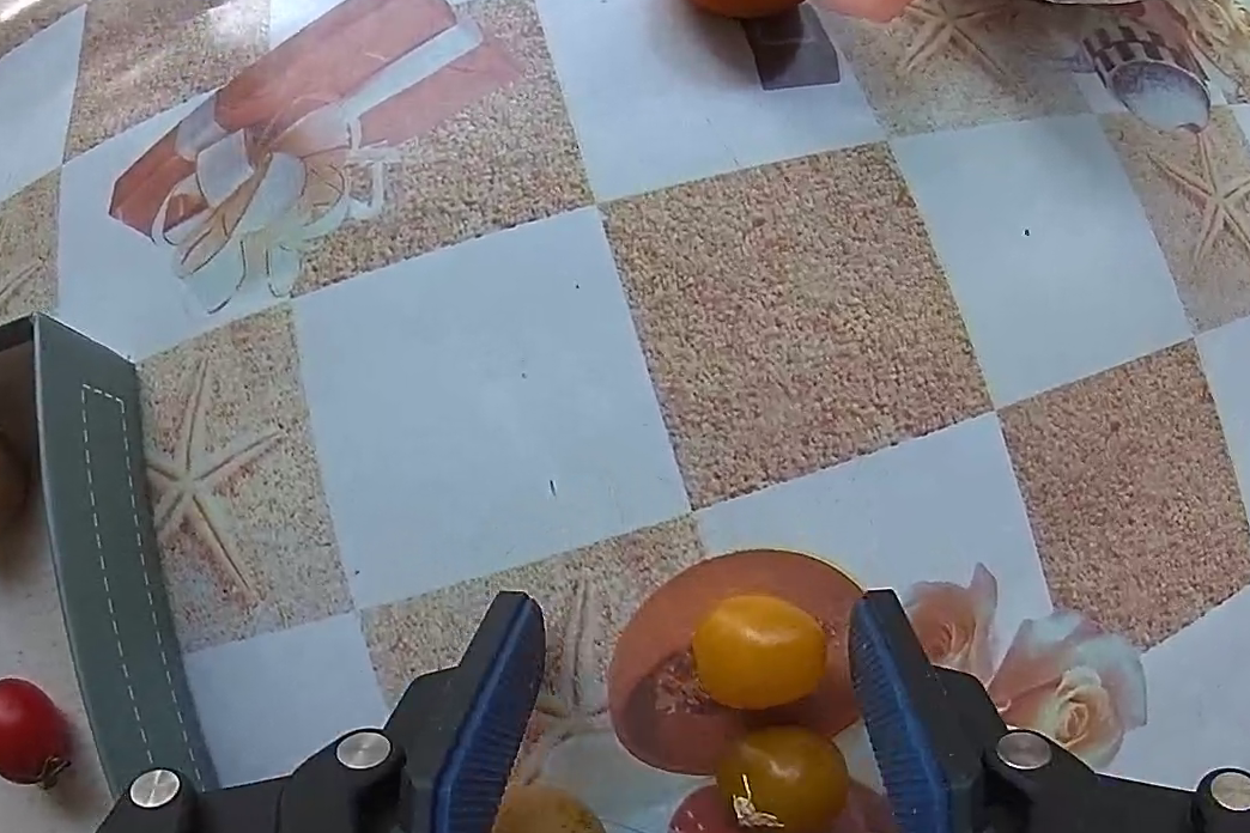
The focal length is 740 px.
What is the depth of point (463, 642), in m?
0.125
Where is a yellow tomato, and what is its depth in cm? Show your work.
Location: (753, 649)
Opposite edges: (692, 651), (825, 651)
Size in pixels = 825 - 692 = 133 px
True size: about 2.2 cm
Distance from the camera = focal length * true size / size in pixels = 740 * 2.2 / 133 = 12.2 cm
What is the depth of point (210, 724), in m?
0.115
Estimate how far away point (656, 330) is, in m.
0.139
